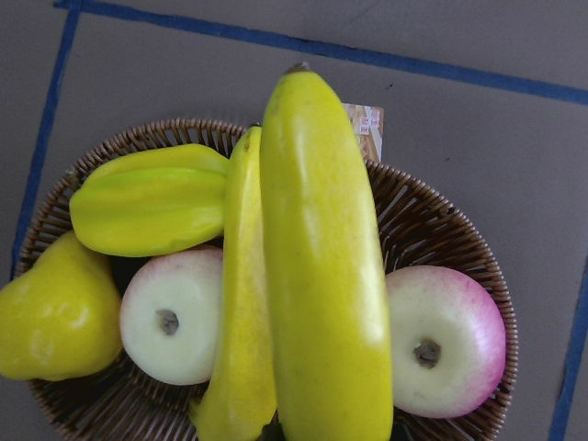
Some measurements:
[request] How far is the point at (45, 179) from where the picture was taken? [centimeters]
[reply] ~31.9 cm
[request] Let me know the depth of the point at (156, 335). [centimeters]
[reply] ~22.5 cm
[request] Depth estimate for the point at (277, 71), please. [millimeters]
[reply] ~308 mm
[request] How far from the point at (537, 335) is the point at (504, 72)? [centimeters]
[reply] ~18.3 cm
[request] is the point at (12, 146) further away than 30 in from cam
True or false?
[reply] false
